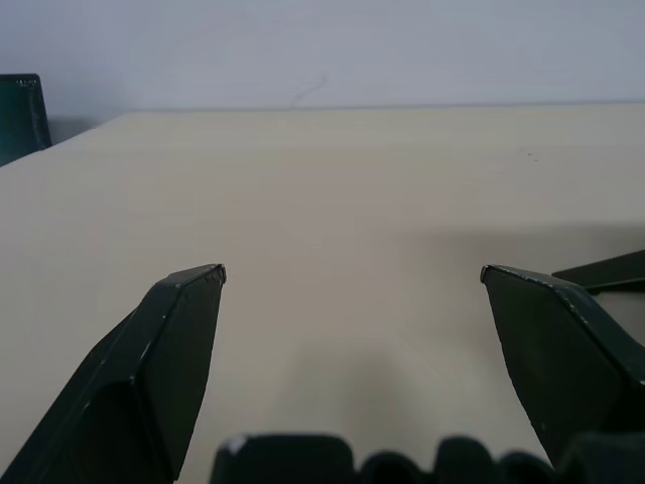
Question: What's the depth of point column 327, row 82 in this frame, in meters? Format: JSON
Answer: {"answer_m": 0.574}

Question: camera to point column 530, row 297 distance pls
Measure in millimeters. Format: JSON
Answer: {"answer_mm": 81}

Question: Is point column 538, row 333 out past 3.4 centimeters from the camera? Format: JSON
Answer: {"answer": true}

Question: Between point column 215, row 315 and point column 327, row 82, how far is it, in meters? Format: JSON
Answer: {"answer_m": 0.542}

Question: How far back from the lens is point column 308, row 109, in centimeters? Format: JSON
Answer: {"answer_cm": 59.7}

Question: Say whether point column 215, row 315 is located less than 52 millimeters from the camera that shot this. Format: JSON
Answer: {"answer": false}

